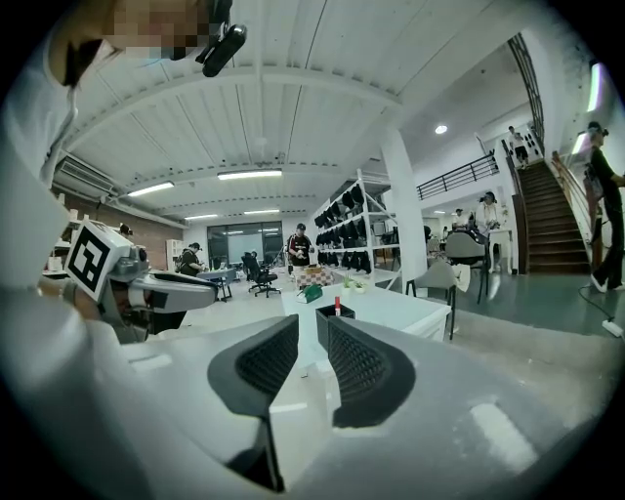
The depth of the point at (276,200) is 4.52 metres.
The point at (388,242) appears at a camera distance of 1.84 metres.
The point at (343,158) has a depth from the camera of 2.71 metres.
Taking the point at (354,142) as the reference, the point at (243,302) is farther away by 0.80 metres.
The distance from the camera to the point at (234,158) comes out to 2.31 metres.
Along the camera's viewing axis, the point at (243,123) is 1.58 metres out.
